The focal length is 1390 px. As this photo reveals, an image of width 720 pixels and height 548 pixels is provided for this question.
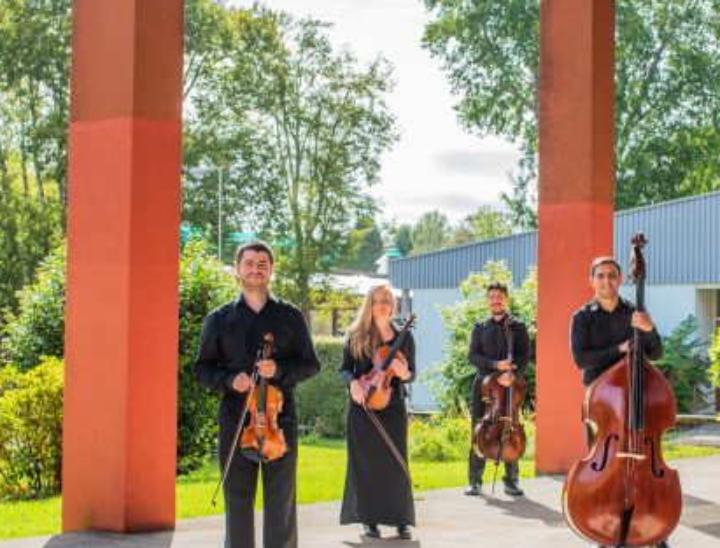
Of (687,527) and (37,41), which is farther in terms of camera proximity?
(37,41)

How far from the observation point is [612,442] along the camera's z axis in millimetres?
7371

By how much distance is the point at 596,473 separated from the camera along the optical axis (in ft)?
24.4

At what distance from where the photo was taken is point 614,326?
27.6 feet

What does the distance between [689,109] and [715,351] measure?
22.1 m

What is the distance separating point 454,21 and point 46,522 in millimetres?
32529

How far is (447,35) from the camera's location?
133 feet

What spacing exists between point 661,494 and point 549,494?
397 cm

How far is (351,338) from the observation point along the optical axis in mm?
8918

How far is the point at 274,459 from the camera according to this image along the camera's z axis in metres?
6.67

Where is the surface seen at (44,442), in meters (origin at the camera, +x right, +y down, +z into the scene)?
(-2.46, 1.31, 10.95)

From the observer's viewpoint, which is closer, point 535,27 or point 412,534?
point 412,534

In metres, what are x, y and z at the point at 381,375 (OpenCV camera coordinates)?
(0.13, 0.64, 8.73)

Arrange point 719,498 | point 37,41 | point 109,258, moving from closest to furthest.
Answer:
point 109,258
point 719,498
point 37,41

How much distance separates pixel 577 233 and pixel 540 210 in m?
0.57

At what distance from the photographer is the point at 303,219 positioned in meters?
42.3

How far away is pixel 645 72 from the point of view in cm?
3958

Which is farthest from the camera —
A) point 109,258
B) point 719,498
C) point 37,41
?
point 37,41

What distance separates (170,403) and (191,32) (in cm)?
3313

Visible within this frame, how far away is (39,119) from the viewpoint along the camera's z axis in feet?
123

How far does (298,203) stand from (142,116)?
109ft

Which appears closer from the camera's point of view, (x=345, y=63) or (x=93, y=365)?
(x=93, y=365)

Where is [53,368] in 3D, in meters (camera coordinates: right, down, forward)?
(-2.35, 0.73, 10.81)
